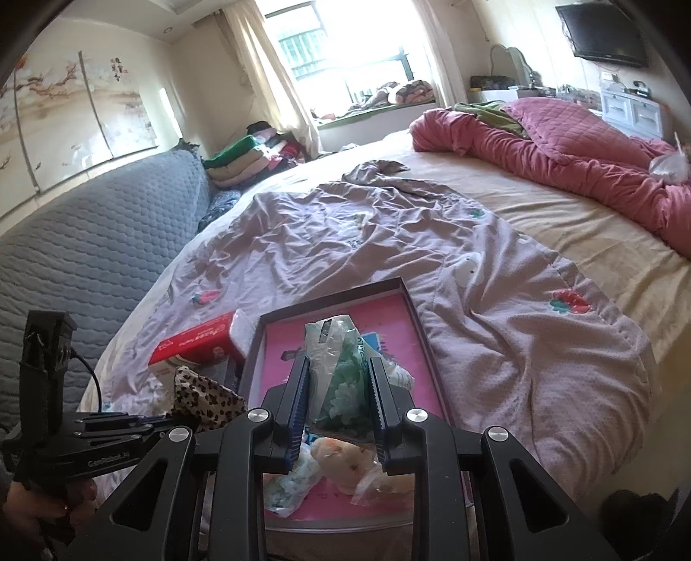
At what distance from the camera does the spot at pixel column 115, row 297 appear? Use m. A rough figure will do.
approximately 0.70 m
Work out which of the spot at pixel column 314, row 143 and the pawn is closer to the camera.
no pawn visible
Where in the image do you see a green-patterned tissue pack, and how far from the camera (in m)?
column 341, row 376, 0.11 m
